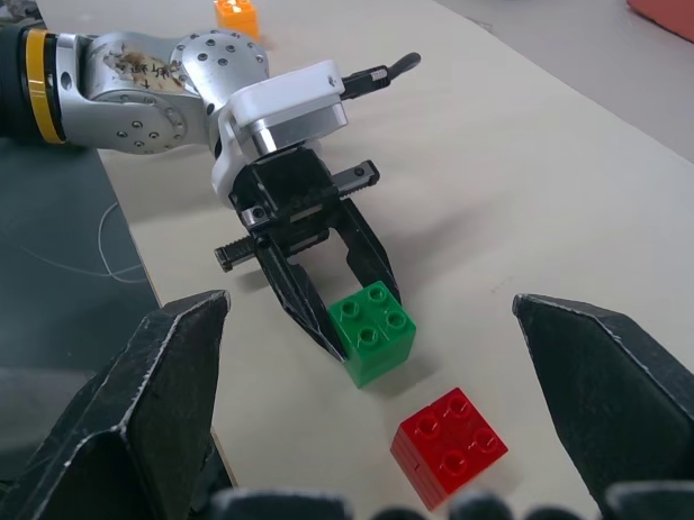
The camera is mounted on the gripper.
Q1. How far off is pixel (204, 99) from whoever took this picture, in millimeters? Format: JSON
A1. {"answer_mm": 247}

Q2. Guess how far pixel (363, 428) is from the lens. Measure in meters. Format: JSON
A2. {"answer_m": 0.206}

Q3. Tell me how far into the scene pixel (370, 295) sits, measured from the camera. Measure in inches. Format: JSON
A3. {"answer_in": 8.3}

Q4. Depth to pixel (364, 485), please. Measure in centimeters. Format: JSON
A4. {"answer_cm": 19.1}

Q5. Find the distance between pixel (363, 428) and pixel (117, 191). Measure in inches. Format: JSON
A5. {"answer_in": 8.9}

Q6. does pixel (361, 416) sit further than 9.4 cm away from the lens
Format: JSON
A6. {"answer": true}

